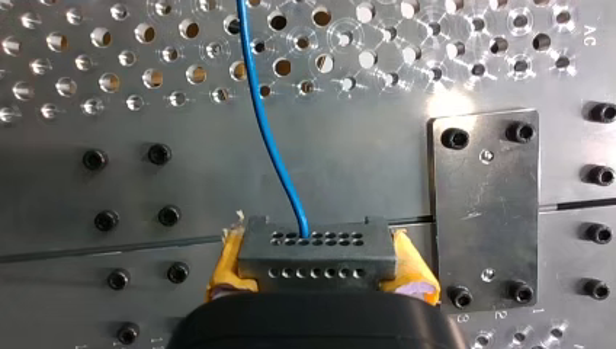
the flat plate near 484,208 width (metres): 0.05
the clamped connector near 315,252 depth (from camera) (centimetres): 11
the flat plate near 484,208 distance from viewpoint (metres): 0.21
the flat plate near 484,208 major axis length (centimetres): 10
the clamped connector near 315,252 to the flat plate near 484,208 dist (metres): 0.13
